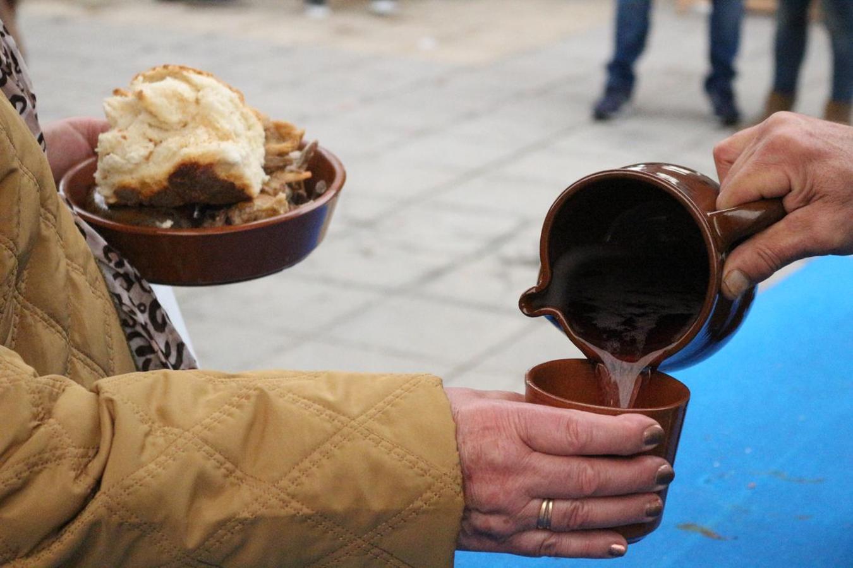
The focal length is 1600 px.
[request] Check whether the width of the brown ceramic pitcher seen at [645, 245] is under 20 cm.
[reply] Yes.
